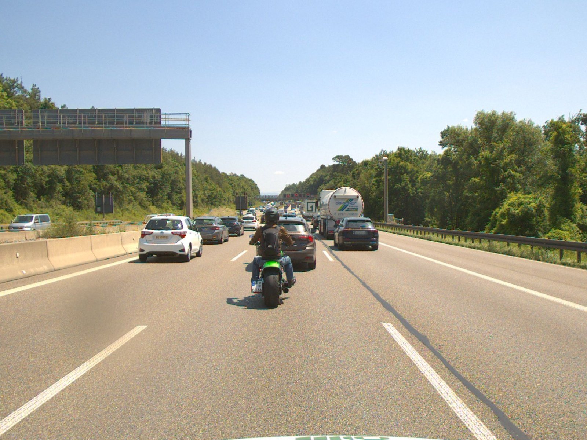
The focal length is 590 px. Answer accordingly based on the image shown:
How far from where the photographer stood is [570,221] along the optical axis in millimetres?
42920

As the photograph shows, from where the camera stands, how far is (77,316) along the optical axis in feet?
30.2

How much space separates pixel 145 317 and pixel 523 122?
59671 millimetres

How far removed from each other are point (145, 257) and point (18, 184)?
2376 inches

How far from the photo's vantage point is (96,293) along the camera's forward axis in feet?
39.2

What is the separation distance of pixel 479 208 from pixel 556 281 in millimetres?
45433

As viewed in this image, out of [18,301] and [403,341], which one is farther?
[18,301]

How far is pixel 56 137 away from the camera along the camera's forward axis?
43.8 meters

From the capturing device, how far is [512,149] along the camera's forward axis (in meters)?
61.3

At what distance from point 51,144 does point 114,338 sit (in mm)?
41295

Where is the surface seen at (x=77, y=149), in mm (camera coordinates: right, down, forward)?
(-16221, -5083, 45067)

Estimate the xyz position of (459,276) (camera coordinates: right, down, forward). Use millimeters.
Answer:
(4369, 1419, 15427)

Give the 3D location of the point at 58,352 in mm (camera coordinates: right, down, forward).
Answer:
(-2682, 1445, 6867)

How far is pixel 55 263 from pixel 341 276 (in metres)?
7.92

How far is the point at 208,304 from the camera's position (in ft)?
34.6

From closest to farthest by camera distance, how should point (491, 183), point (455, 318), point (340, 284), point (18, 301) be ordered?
point (455, 318)
point (18, 301)
point (340, 284)
point (491, 183)

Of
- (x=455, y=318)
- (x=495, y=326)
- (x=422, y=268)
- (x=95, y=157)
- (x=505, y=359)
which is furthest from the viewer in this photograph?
(x=95, y=157)

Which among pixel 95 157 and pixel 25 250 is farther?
pixel 95 157

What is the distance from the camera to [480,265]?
62.8 feet

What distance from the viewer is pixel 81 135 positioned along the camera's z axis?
144 feet

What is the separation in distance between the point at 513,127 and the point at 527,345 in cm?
6063

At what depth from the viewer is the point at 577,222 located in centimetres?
4936
